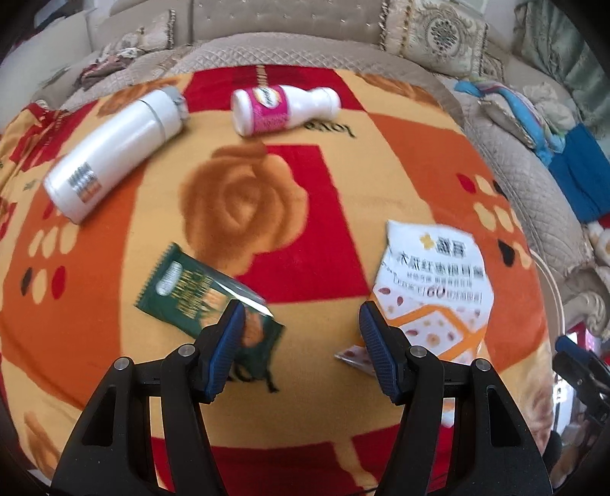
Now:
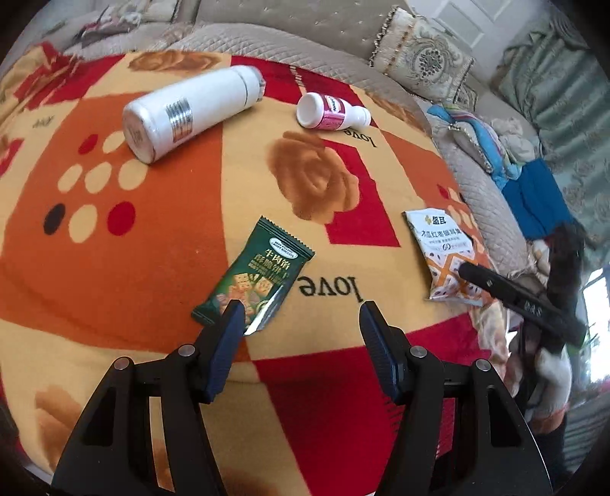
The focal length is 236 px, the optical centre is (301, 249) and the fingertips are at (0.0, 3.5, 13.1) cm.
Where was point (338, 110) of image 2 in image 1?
[276, 103]
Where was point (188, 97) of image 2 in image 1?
[91, 157]
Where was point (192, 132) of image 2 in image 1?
[104, 187]
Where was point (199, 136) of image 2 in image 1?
[121, 184]
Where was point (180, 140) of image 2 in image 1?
[92, 199]
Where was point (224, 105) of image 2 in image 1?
[131, 146]
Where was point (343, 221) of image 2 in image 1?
[267, 266]
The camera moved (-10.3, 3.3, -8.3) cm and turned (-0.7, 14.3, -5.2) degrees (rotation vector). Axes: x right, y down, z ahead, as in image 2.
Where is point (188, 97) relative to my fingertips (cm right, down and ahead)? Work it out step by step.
In image 1: (91, 157)
Lens distortion: too large to triangulate
Depth by eye ≈ 16.1 cm
Right of the camera ≈ -10.2 cm
Down from the camera ≈ -13.7 cm
Offset = (right, down, depth) - fingertips = (-10.2, -13.7, 16.1) - (0.0, 3.5, 13.1) = (-10.2, -17.2, 3.0) cm
Would closing now pinch that exact spot? no
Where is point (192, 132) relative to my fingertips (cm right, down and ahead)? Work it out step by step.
In image 1: (104, 187)
Lens distortion: too large to triangulate
Depth by eye ≈ 18.6 cm
Right of the camera ≈ -10.3 cm
Down from the camera ≈ -11.0 cm
Offset = (right, down, depth) - fingertips = (-10.3, -11.0, 18.6) - (0.0, 3.5, 13.1) = (-10.3, -14.5, 5.5) cm
Would closing now pinch that exact spot? no
